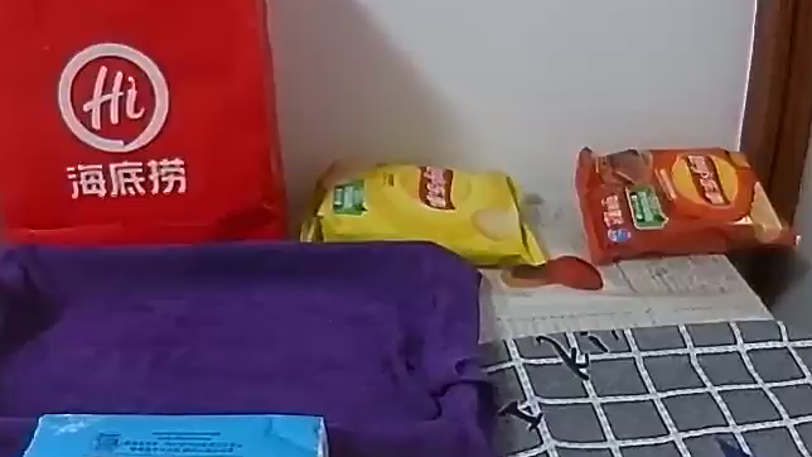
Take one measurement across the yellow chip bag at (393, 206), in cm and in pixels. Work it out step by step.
True span ≈ 17.1 cm
Edge pixels: (316, 197), (526, 223)
Span in pixels = sqrt((526 - 316)^2 + (223 - 197)^2) = 212 px
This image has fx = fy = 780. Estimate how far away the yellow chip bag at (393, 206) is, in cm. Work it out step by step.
Distance from the camera = focal length * true span / span in pixels = 780 * 17.1 / 212 = 62.9 cm
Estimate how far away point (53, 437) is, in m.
0.378
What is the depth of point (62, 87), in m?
0.529
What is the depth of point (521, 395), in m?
0.476
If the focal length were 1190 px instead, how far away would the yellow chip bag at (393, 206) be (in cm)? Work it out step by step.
Distance from the camera = focal length * true span / span in pixels = 1190 * 17.1 / 212 = 96.0 cm
